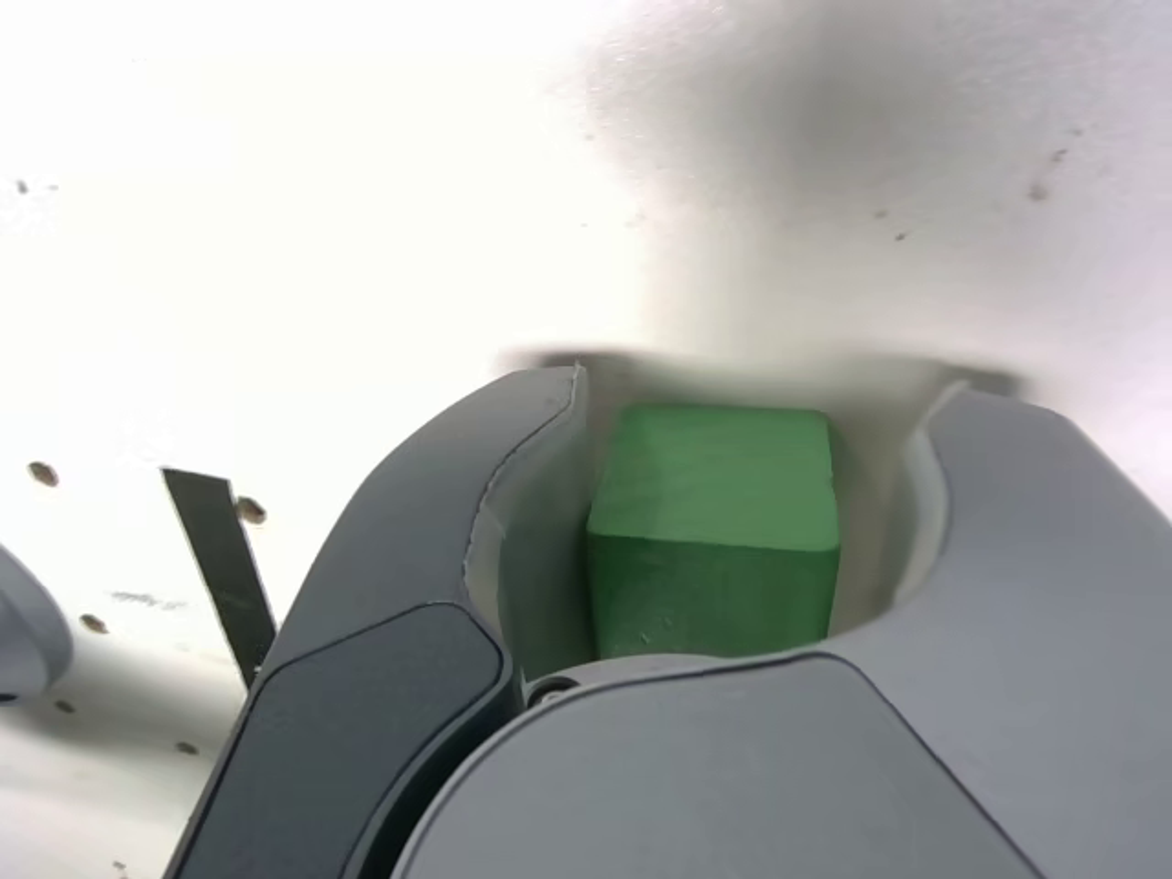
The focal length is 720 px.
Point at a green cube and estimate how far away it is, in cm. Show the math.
Position in the image: (715, 517)
Endpoints: (588, 531), (837, 531)
Size in pixels = 837 - 588 = 249 px
Real size ≈ 3.8 cm
Distance from the camera = focal length × real size / size in pixels = 720 × 3.8 / 249 = 11.0 cm
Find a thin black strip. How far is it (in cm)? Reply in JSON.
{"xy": [202, 495], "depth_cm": 18.9}
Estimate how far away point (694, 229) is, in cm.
12.3
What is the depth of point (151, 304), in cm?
15.7
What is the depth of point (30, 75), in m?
0.13
